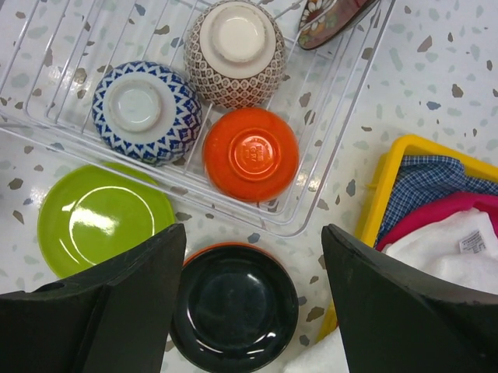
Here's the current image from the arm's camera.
(1) Does dragging the dish rack at pixel x=61, y=44 rightward take it away from the middle of the image?
Solution: No.
(2) If a crop mistakenly cut the lime green plate at pixel x=97, y=214 out of the photo, which half was removed, left or right?
Solution: Left.
